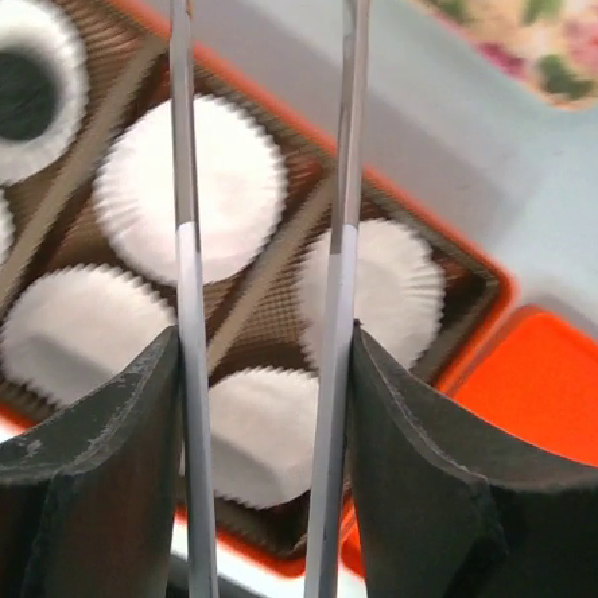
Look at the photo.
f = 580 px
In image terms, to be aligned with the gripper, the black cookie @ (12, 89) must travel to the right.
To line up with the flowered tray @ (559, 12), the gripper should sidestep right.
